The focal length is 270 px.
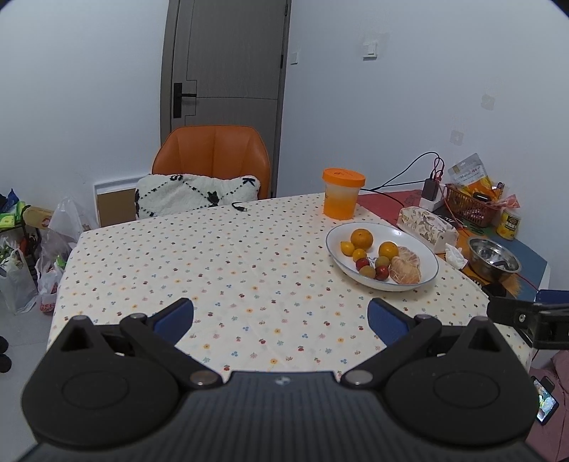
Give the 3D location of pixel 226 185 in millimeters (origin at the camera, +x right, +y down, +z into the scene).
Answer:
(-205, -194, 956)

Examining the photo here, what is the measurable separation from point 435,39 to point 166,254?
1.209 meters

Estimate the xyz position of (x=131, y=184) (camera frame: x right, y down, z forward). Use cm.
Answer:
(-97.2, -34.7, 149.6)

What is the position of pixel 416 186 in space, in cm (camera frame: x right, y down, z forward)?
(58.0, -22.2, 102.6)

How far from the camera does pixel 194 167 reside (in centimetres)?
99.6

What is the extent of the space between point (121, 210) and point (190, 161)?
2.634 ft

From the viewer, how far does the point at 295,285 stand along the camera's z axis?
39.1 centimetres

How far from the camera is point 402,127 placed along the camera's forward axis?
101.3cm

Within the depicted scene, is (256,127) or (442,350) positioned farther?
(256,127)

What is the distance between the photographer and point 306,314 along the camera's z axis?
0.339 meters

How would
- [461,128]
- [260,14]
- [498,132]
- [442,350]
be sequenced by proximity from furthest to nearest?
[260,14] > [461,128] > [498,132] > [442,350]

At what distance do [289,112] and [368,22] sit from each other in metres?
0.901

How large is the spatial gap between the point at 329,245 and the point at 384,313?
12.69 inches

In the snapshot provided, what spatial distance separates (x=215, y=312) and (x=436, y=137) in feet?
3.359

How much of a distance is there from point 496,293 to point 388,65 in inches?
42.50

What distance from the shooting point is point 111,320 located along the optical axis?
286 millimetres

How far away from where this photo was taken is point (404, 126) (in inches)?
39.52

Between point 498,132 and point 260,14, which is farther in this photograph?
point 260,14

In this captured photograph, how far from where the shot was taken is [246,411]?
48mm

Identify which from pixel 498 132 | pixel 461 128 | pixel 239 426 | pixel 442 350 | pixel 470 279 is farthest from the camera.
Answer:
pixel 461 128

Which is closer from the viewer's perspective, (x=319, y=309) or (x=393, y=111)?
(x=319, y=309)

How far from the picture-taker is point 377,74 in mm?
1036

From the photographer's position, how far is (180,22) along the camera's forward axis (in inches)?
45.39
